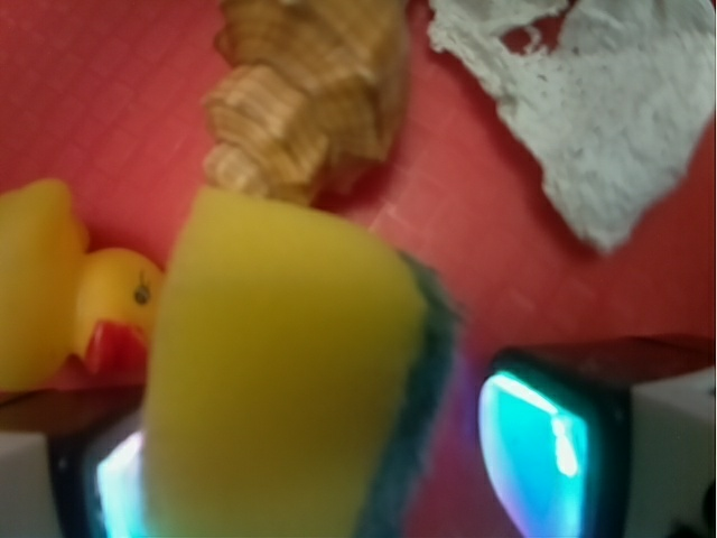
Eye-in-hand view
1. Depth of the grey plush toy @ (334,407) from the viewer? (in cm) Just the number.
not in the image
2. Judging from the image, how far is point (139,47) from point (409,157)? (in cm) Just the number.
6.5
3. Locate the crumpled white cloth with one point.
(594,112)
